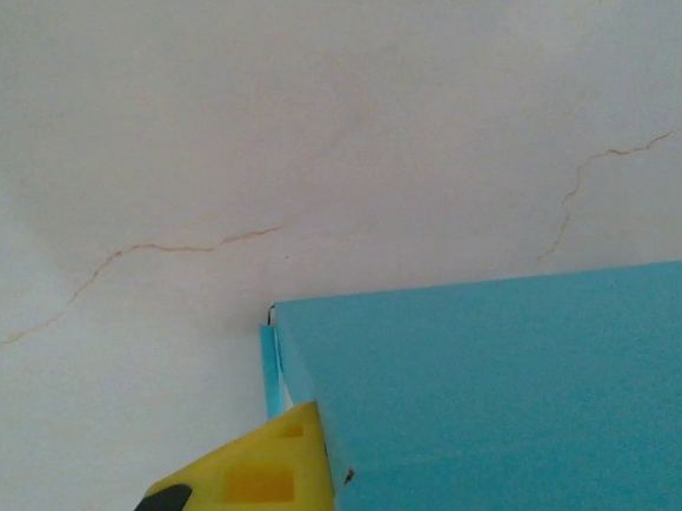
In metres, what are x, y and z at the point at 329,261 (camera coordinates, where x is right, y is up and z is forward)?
(-0.005, -0.003, 0.209)

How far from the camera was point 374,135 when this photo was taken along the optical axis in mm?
224

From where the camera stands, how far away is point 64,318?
7.12 inches

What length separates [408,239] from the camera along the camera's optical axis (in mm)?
220

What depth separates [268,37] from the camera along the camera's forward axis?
22.0 cm

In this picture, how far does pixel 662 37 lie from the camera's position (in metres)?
0.277

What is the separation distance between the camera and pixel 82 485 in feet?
0.567

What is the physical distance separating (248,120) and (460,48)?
0.119 m

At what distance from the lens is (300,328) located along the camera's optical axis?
173 millimetres

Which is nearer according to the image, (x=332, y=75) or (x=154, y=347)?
(x=154, y=347)

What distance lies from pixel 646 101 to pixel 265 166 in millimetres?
221

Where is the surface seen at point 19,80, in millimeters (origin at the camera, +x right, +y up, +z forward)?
(-136, 74, 192)

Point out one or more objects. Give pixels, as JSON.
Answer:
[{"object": "broad blue panel", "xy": [508, 403]}]

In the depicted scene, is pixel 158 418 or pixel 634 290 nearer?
pixel 158 418

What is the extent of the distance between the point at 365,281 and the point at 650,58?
22.1 centimetres

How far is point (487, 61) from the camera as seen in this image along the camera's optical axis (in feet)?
0.808

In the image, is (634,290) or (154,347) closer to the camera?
(154,347)

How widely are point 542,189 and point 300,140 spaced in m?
0.127
